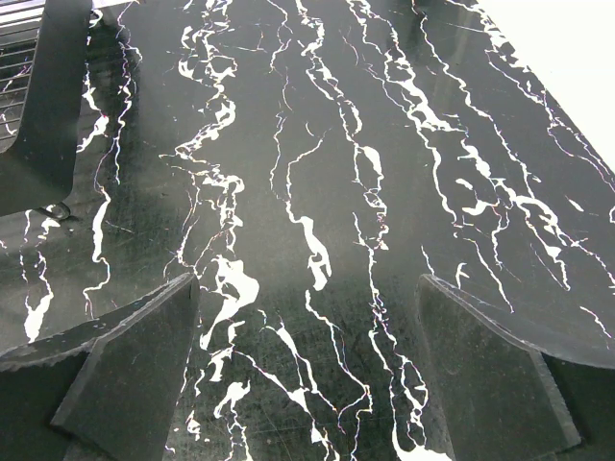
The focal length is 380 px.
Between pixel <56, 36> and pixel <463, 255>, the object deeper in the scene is pixel <56, 36>.
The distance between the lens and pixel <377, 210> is 0.248m.
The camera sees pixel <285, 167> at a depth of 0.272m.
